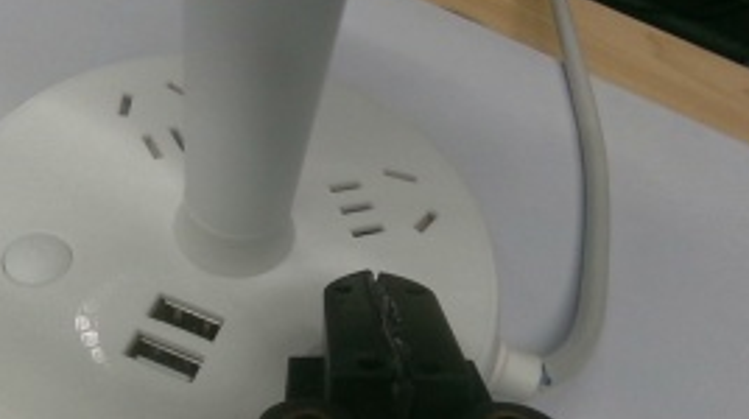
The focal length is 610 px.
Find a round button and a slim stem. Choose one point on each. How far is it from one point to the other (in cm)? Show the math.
Round button: pixel (34, 258), depth ≈ 11.4 cm
Slim stem: pixel (261, 99), depth ≈ 7.8 cm
Offset in the image plane ≈ 4.9 cm
Depth offset = 11.4 - 7.8 = 3.6 cm
Total distance = √(offset in the image plane² + depth offset²) = √(4.9² + 3.6²) = 6.1 cm
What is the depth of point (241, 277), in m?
0.119
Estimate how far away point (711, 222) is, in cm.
20.0
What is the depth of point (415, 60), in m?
0.218
